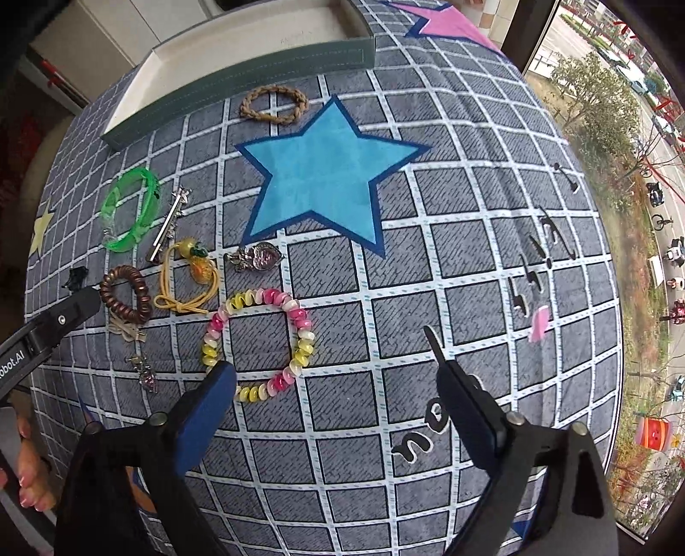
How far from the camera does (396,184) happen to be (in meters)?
0.153

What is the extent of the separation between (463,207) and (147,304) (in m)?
0.225

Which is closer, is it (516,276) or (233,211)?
(516,276)

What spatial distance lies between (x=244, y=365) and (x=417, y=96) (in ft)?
0.774

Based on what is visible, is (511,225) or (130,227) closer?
(511,225)

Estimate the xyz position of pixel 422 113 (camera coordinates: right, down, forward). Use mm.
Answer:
(66, -136, 159)

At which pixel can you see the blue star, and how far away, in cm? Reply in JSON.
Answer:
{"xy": [326, 171], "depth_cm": 15.9}

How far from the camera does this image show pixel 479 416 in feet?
0.226

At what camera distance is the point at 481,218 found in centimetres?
14.5

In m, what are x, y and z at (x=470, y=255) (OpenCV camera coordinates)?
(0.081, -0.022, 0.144)

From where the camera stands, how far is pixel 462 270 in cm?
14.3

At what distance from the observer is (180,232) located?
165mm

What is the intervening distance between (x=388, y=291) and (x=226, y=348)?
102mm

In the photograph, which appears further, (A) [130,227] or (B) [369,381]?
(A) [130,227]

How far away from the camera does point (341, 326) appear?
0.146 meters

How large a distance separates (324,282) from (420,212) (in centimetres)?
7.2

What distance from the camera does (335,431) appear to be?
0.138m

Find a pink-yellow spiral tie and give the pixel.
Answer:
[261, 342]

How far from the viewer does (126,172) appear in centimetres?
18.3
